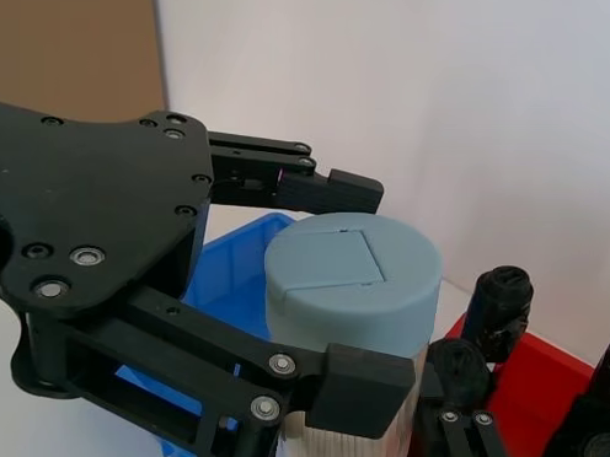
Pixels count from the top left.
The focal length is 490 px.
Depth to the point at (314, 92), please. Use a full sentence. Answer: Judging by eye, the point at (314, 92) is 599 mm from the camera.
Estimate the distance between the camera and the jar at pixel (354, 310). Use a full sentence. Answer: The distance between the lens and the jar at pixel (354, 310) is 94 mm.
From where this photo was taken, how far away is the point at (146, 447)? Use a full sentence. Answer: The distance from the camera to the point at (146, 447) is 383 mm.
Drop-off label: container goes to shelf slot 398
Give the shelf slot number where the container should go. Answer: 398
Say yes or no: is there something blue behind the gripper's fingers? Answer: Yes
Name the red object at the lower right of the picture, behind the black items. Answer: A red bin
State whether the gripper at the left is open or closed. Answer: Open, with its fingers apart
